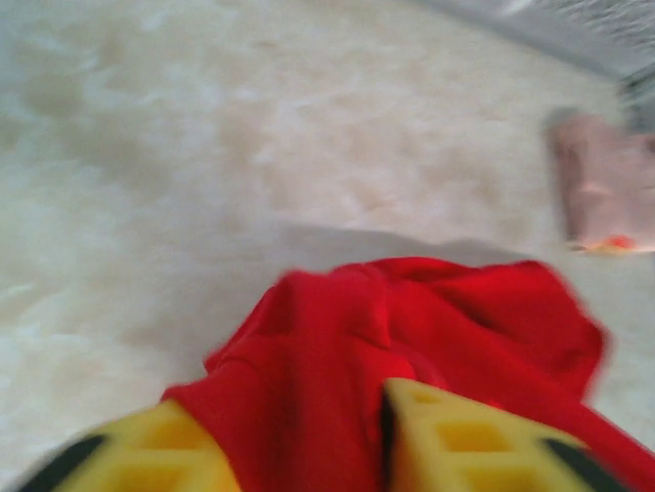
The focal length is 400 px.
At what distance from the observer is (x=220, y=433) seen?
6.6cm

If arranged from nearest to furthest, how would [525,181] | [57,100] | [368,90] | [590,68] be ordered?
[57,100]
[368,90]
[525,181]
[590,68]

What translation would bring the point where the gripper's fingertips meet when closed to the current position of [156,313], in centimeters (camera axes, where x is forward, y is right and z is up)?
(18.6, -11.6, -1.0)

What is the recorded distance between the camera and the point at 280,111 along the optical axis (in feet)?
1.166

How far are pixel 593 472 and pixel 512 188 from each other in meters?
0.466

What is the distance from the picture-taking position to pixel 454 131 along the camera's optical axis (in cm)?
44.7

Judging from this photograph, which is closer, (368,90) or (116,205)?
(116,205)

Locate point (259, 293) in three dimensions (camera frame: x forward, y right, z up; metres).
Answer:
(0.314, -0.048, -0.034)

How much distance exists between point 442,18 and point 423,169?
0.208 meters

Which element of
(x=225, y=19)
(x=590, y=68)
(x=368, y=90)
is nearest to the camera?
(x=225, y=19)

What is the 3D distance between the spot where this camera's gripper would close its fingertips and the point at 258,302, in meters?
0.218

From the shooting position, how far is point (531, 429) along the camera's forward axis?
67mm

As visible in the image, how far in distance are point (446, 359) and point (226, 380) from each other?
253mm

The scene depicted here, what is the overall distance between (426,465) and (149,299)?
0.843 feet

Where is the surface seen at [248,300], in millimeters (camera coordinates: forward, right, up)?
(309, -56, -39)

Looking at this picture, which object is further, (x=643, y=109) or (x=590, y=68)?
(x=643, y=109)

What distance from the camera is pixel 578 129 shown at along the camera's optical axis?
19.61 inches

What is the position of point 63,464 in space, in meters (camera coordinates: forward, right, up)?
(0.058, -0.037, -0.031)

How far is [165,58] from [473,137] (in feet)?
1.086

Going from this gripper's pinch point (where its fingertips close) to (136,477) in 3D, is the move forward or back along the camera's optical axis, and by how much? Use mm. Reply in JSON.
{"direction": "back", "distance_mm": 33}

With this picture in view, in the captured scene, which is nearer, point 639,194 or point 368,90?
point 368,90

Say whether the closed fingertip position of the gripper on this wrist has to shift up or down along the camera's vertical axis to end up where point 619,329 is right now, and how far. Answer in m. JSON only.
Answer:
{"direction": "down", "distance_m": 0.068}

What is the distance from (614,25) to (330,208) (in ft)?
1.763

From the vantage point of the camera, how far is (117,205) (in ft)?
0.928

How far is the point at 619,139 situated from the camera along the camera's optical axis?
54.9cm

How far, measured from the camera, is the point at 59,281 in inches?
10.19

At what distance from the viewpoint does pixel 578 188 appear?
48.5cm
